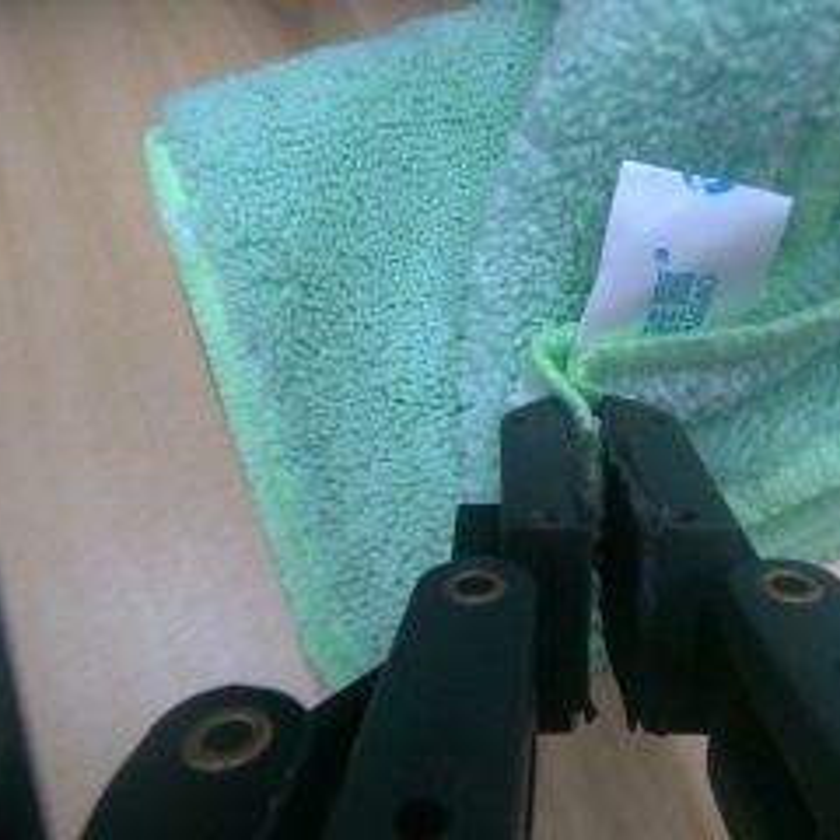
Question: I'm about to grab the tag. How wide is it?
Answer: I'd say 0.021 meters.

